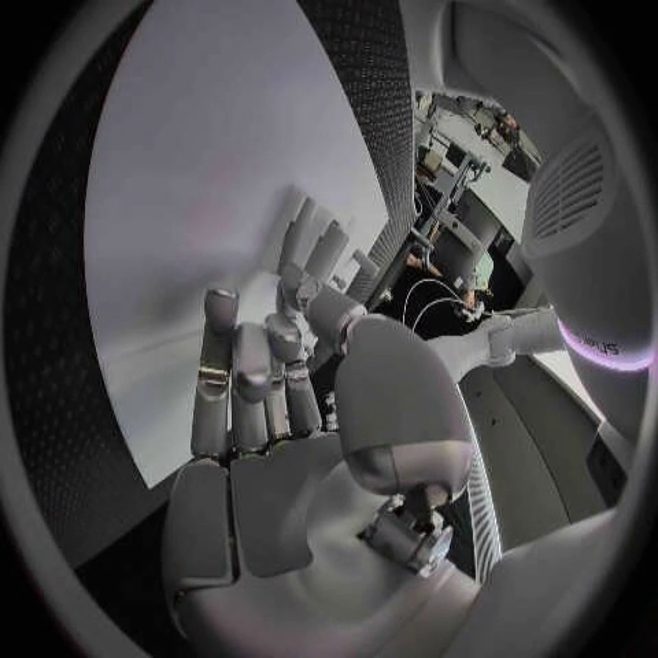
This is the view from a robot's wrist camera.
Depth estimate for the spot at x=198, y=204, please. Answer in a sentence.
Along the camera's viewing axis, the spot at x=198, y=204 is 7.0 centimeters out.
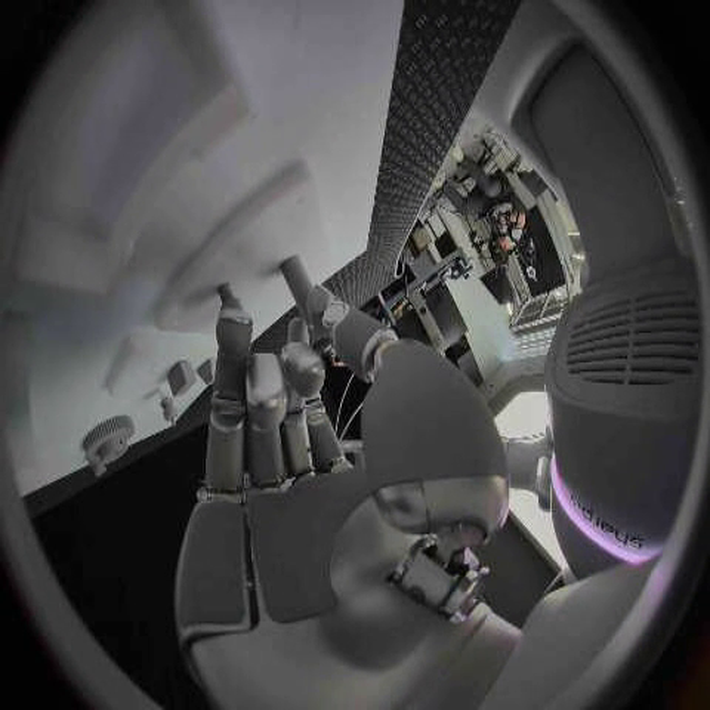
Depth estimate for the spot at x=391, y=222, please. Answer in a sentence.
Along the camera's viewing axis, the spot at x=391, y=222 is 22.4 centimeters out.
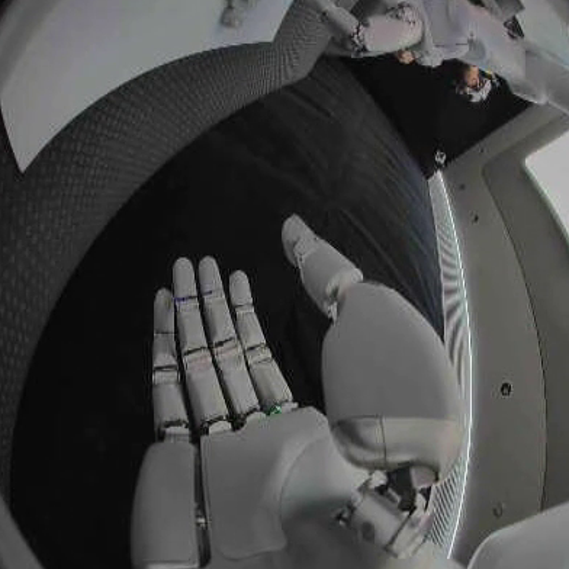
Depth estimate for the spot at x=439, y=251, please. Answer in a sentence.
Along the camera's viewing axis, the spot at x=439, y=251 is 182.2 centimeters out.
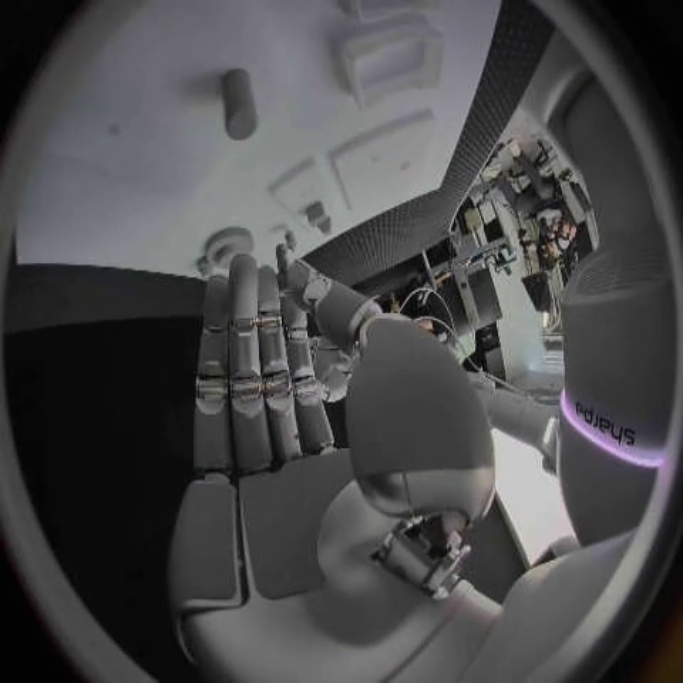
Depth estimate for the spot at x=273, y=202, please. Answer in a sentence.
Along the camera's viewing axis, the spot at x=273, y=202 is 18.1 centimeters out.
